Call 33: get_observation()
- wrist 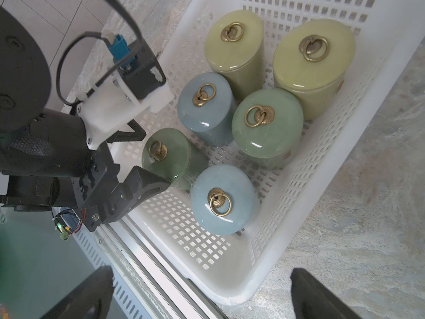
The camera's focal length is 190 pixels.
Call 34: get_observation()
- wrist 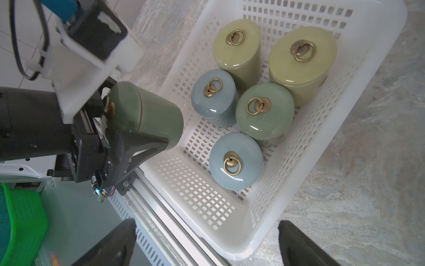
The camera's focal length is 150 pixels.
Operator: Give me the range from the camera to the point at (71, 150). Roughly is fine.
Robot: 16 centimeters.
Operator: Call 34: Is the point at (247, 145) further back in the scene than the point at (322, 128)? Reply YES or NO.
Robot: YES.
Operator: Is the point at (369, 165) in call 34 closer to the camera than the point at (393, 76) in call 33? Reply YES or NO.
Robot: NO.
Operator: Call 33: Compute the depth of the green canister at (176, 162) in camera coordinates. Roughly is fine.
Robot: 26 centimeters.
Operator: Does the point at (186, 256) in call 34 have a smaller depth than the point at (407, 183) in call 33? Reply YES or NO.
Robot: NO.
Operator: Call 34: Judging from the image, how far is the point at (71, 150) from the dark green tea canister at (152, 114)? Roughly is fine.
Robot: 9 centimeters.
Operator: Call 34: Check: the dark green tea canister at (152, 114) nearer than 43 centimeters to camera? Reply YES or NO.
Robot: YES.
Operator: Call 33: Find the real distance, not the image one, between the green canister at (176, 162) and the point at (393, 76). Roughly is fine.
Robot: 24 centimeters.
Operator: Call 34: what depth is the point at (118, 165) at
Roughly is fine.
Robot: 16 centimeters.
